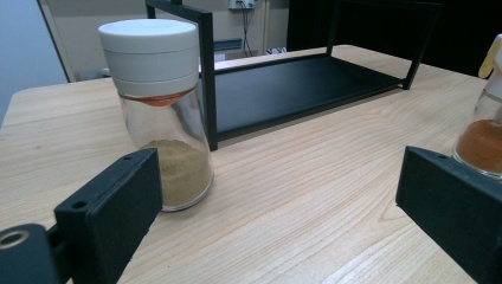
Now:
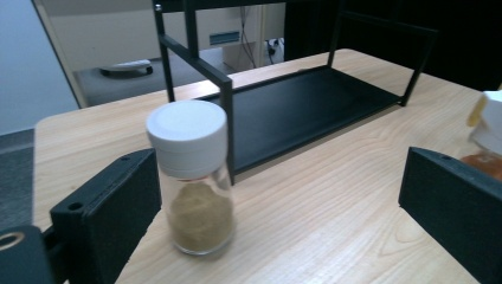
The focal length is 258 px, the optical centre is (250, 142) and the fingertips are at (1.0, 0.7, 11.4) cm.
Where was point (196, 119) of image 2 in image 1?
[160, 25]
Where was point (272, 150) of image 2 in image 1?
[262, 119]
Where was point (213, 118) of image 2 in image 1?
[181, 26]
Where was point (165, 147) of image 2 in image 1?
[117, 47]
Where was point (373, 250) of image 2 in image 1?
[373, 214]
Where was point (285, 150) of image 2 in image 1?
[276, 119]
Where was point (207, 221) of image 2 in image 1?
[179, 172]
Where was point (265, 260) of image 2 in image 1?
[244, 221]
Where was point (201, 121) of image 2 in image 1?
[166, 26]
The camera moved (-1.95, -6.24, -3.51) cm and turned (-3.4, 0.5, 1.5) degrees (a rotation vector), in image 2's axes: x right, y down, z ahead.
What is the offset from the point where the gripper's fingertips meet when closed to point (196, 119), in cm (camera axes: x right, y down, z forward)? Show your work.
Same point in image 1: (160, 25)
Lens distortion: small
With the camera's turn undone = (160, 25) rotated by (3.4, -0.5, -1.5) degrees = (151, 8)
Disparity in y = 8 − 119 = -111 px
Pixels from centre = 8 − 142 = -134 px
Depth = (focal length × move down − pixels from centre × move ahead) / disparity = (258 × (-6.24) − (-134) × (-3.51)) / (-111) = (-1609.92 − 470.34) / (-111) = -2080.26 / (-111) = 18.7 cm
Right of the camera = (x − centre x) × depth / focal length = (196 − 250) × 18.7 / 258 = -3.9 cm
Down from the camera = (y − centre y) × depth / focal length = (119 − 142) × 18.7 / 258 = -1.7 cm
Offset = (right, down, depth) − fingertips = (-3.9, -1.7, 18.7) − (1.0, 0.7, 11.4) = (-4.9, -2.4, 7.3) cm
Between the fingers? no
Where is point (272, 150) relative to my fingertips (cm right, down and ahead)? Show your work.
Same point in image 1: (262, 119)
Lens distortion: small
With the camera's turn undone = (262, 119) rotated by (3.4, -0.5, -1.5) degrees = (259, 103)
Disparity in y = 103 − 150 = -47 px
Pixels from centre = 103 − 142 = -39 px
Depth = (focal length × move down − pixels from centre × move ahead) / disparity = (258 × (-6.24) − (-39) × (-3.51)) / (-47) = (-1609.92 − 136.89) / (-47) = -1746.81 / (-47) = 37.2 cm
Right of the camera = (x − centre x) × depth / focal length = (272 − 250) × 37.2 / 258 = 3.2 cm
Down from the camera = (y − centre y) × depth / focal length = (150 − 142) × 37.2 / 258 = 1.2 cm
Offset = (right, down, depth) − fingertips = (3.2, 1.2, 37.2) − (1.0, 0.7, 11.4) = (2.2, 0.5, 25.8) cm
Between the fingers? no
